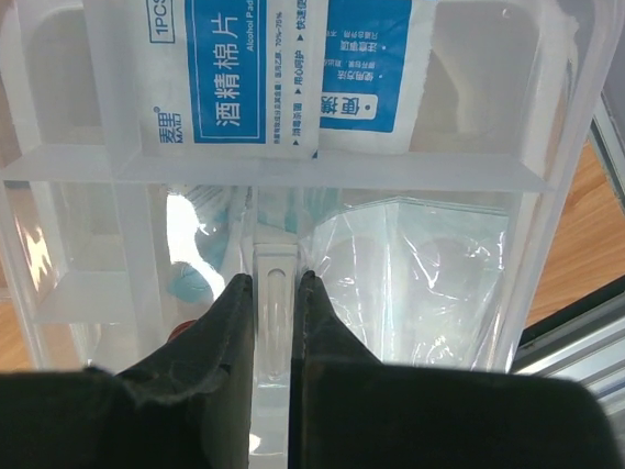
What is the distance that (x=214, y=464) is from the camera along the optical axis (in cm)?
7.4

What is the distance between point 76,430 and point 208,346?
0.053 meters

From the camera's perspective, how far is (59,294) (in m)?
0.187

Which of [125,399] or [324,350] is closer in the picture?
[125,399]

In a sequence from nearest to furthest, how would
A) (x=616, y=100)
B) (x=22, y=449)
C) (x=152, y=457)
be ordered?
(x=22, y=449) → (x=152, y=457) → (x=616, y=100)

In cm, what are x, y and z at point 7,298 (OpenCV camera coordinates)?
(-20.3, 4.2, 30.1)

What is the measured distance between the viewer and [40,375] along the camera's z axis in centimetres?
3.3

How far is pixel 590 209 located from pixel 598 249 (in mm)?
33

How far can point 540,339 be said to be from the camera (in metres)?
0.364

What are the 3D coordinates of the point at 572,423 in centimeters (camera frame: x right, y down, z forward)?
(1.7, 1.3, 3.2)

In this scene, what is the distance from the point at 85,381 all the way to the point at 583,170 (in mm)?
321

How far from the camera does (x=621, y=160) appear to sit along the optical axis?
1.143 ft

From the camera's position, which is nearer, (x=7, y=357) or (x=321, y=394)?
(x=321, y=394)

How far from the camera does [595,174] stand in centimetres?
29.7

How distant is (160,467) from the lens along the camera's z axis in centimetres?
5.6

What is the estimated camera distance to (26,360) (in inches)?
12.83

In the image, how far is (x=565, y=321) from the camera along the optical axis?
36.3 centimetres

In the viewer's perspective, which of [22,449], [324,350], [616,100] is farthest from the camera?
[616,100]

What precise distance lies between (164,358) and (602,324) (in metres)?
0.369

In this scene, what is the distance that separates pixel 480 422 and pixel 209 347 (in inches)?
2.50

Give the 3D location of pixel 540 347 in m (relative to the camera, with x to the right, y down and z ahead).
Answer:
(0.173, 0.086, 0.365)

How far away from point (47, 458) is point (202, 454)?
3.7cm

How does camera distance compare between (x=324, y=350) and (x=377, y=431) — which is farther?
(x=324, y=350)
